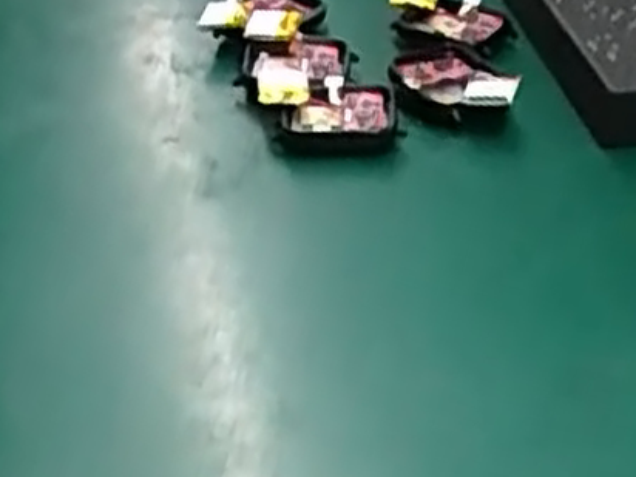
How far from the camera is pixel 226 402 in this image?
1.642 ft

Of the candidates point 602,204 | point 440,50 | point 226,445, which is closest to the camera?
point 602,204

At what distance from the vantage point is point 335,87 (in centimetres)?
44.0

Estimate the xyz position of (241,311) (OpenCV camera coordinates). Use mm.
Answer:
(-32, 31, 475)

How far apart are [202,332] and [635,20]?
0.740 ft

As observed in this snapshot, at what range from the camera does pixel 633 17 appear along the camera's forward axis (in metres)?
0.470

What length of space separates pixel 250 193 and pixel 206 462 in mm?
148

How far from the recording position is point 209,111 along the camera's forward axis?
1.469 feet

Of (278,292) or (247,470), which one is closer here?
(278,292)

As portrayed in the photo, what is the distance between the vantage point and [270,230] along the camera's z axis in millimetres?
443

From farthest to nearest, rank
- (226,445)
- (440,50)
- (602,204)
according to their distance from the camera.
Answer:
(226,445) > (440,50) > (602,204)

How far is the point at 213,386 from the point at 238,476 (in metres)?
0.047

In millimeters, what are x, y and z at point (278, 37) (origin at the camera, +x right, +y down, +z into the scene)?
(-16, -83, 465)

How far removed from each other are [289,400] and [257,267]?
0.225 feet

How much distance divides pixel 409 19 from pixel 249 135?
0.332 ft

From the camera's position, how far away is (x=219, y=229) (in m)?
0.452

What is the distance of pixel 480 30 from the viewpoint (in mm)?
477

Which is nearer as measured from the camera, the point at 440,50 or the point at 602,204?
the point at 602,204

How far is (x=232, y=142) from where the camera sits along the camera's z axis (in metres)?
0.434

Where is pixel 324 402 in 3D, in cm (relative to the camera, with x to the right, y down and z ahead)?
(0.3, 7.1, 48.4)

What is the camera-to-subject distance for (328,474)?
19.64 inches

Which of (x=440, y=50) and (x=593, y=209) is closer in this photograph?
(x=593, y=209)
